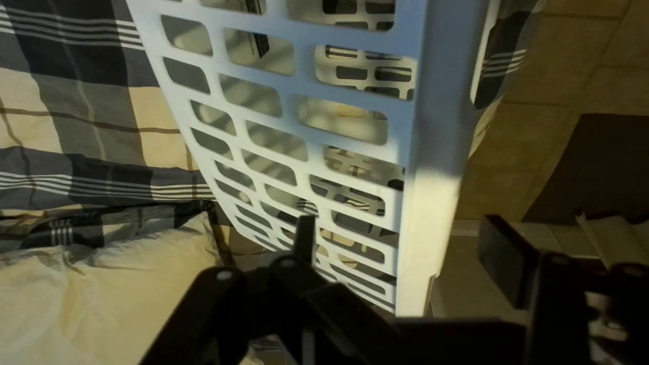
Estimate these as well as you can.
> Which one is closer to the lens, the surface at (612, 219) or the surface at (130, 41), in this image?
the surface at (130, 41)
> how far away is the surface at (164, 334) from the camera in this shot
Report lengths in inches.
roughly 3.6 inches
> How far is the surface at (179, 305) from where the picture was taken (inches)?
roughly 4.0 inches
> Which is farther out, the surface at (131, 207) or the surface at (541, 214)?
the surface at (541, 214)
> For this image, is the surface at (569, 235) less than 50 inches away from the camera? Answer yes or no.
no
